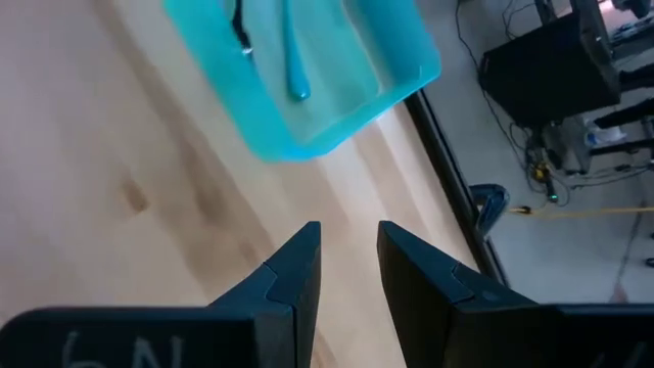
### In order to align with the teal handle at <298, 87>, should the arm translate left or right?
left

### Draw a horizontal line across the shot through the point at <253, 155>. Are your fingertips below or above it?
below

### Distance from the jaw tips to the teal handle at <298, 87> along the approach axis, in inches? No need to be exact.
8

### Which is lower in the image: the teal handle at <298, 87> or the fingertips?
the fingertips

